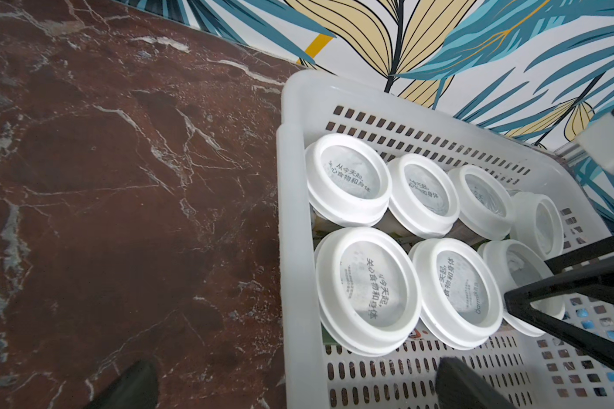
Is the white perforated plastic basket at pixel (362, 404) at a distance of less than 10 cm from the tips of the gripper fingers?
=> No.
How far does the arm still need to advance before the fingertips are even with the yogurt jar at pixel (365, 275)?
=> Approx. 8.3 cm.
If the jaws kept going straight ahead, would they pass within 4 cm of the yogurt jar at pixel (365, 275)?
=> No.
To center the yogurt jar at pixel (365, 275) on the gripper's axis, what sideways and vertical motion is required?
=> Right by 4.3 cm and down by 3.3 cm.
